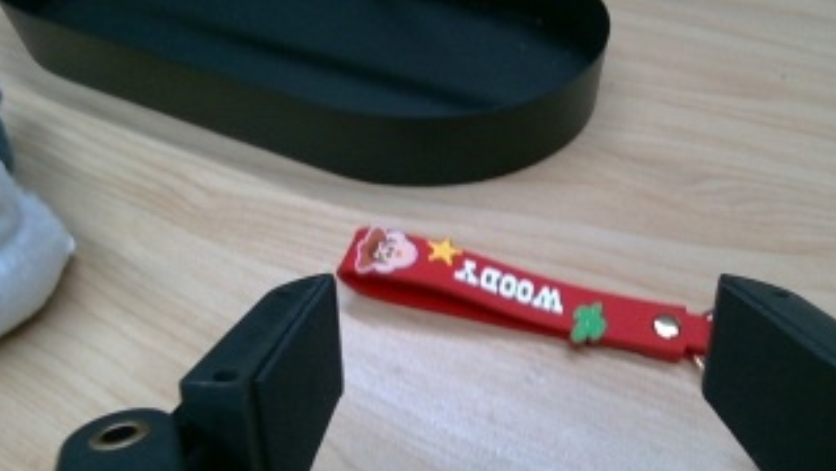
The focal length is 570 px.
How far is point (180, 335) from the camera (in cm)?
16.5
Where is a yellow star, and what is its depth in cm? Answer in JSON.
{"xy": [445, 251], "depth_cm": 16.9}
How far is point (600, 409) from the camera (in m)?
0.15
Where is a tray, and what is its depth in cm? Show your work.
Location: (411, 80)
Edges: (74, 80), (598, 80)
Size in the image = 598 − 74 = 524 px
Actual size ≈ 22.4 cm
Distance = focal length × actual size ÷ size in the image = 570 × 22.4 ÷ 524 = 24.4 cm
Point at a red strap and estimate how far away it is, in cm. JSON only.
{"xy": [411, 272], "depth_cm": 16.3}
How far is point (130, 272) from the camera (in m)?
0.18
